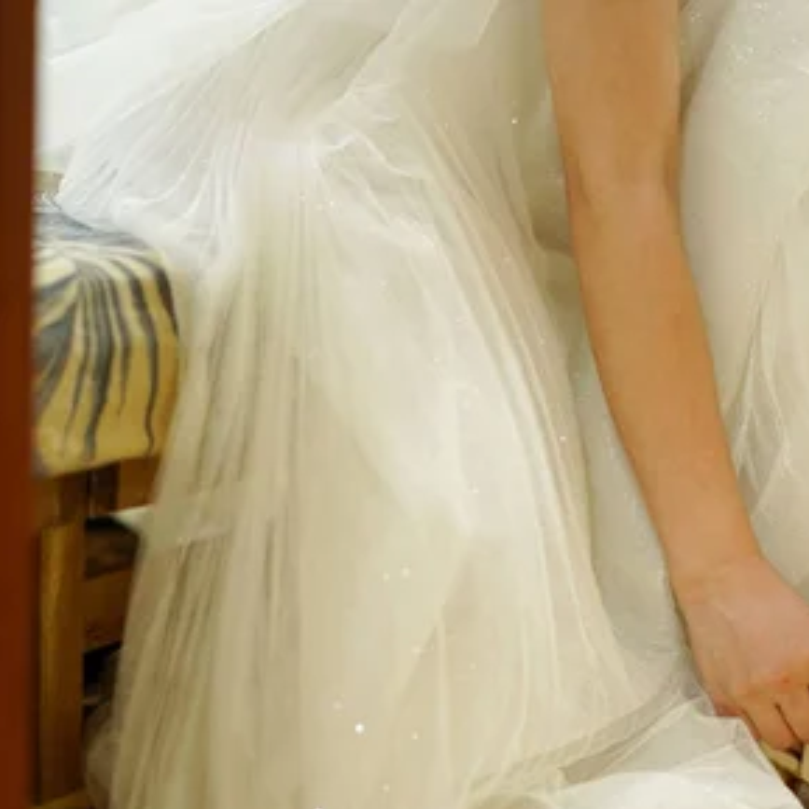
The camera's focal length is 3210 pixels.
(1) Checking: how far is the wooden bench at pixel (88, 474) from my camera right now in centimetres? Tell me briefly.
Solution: The depth is 177 cm.
